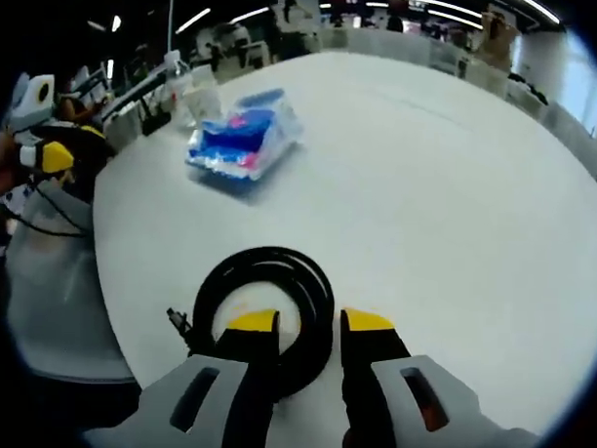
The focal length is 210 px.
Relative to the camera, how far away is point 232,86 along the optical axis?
0.526 metres

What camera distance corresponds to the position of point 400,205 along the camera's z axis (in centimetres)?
17.3

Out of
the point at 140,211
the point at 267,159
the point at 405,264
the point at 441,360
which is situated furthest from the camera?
the point at 140,211

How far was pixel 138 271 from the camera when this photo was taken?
0.167 metres

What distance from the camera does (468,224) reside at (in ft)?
0.484

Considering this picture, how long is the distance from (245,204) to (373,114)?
0.806ft

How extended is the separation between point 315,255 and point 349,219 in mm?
44

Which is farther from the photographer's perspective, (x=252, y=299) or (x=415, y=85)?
(x=415, y=85)

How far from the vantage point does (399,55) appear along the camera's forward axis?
657mm

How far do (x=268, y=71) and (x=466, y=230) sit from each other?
29.60 inches

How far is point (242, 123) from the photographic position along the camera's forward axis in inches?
10.56

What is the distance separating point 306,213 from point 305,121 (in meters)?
0.180

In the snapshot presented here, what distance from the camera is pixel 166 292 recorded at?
5.95 inches

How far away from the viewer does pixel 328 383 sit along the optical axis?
0.330 ft

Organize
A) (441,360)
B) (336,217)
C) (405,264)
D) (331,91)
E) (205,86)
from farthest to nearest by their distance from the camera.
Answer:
(331,91) → (205,86) → (336,217) → (405,264) → (441,360)

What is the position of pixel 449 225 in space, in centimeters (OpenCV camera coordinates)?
(13.6, 0.3, 15.1)

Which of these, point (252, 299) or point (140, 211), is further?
point (140, 211)

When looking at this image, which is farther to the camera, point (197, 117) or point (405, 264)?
point (197, 117)

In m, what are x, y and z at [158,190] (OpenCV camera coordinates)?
(-0.199, -0.046, 0.243)

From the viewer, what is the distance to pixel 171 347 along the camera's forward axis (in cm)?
12.0

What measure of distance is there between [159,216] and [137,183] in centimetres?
13.8

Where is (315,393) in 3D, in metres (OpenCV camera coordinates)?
(0.010, 0.107, 0.097)

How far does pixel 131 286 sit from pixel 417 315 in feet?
0.858
